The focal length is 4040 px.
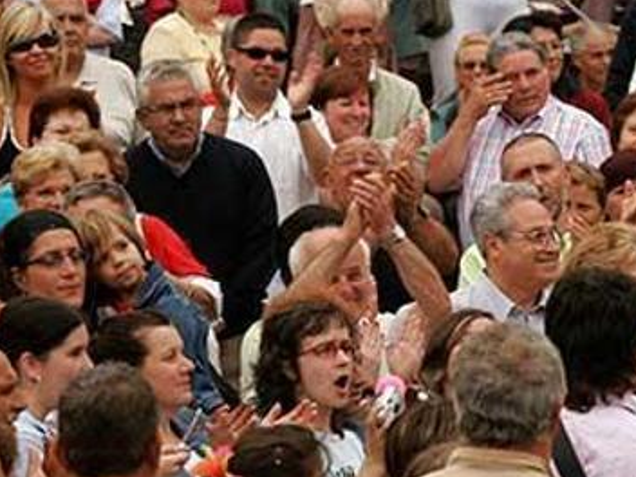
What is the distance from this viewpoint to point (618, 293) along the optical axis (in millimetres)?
10514

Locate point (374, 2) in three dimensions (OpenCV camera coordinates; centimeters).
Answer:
(25, -104, 1779)

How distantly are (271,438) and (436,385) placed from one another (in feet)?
5.29

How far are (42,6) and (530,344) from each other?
8003 millimetres

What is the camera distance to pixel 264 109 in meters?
16.7

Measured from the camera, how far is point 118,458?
8.98 meters

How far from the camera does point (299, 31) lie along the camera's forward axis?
1898 cm

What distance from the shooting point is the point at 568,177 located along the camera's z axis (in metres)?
15.4

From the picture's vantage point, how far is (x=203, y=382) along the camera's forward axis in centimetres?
1329

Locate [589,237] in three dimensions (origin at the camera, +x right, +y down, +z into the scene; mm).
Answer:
(882, -3, 13094)

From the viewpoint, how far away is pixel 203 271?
1491cm

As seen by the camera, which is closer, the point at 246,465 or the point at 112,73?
the point at 246,465

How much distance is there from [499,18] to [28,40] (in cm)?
455

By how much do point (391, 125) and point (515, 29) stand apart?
0.94 meters

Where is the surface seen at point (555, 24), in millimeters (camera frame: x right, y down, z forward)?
(1085, -978, 18454)

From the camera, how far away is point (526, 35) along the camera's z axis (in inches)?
687

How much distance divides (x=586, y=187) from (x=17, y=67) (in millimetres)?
2349

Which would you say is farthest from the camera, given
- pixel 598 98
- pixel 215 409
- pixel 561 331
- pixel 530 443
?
pixel 598 98

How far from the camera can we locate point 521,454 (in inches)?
344

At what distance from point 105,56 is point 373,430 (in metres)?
7.06

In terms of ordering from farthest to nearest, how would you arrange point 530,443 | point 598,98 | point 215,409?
point 598,98 > point 215,409 > point 530,443

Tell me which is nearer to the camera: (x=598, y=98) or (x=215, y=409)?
(x=215, y=409)

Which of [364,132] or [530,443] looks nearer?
[530,443]
